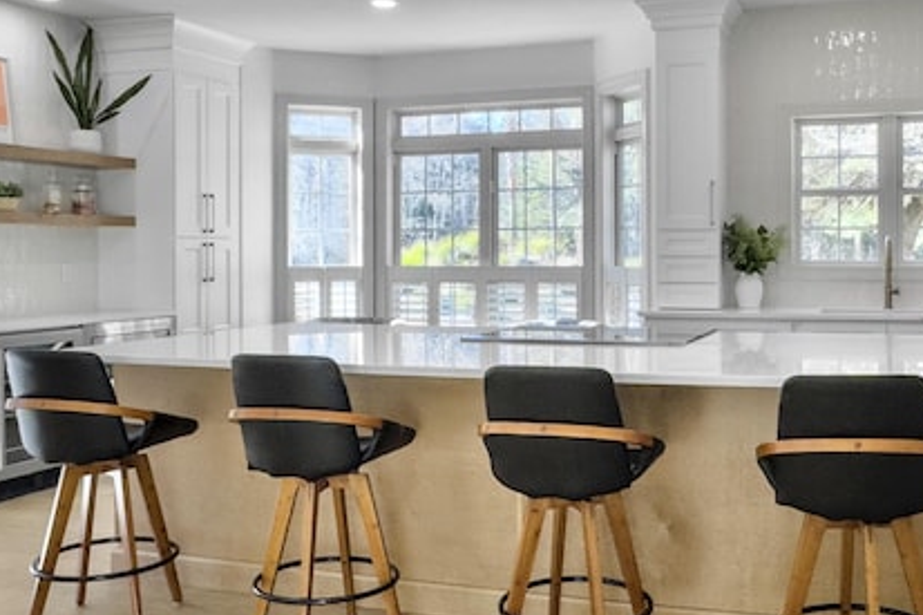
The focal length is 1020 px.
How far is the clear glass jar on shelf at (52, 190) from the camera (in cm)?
587.9
